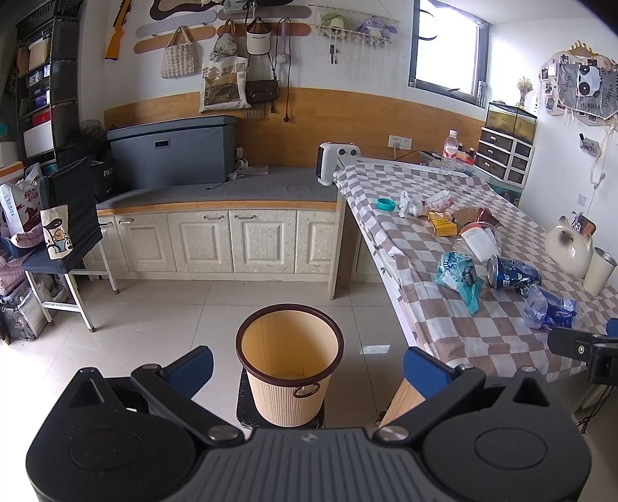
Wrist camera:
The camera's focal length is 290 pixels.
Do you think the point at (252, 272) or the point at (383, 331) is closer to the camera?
The point at (383, 331).
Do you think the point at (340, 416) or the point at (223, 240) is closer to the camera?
The point at (340, 416).
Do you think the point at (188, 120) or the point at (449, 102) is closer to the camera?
The point at (188, 120).
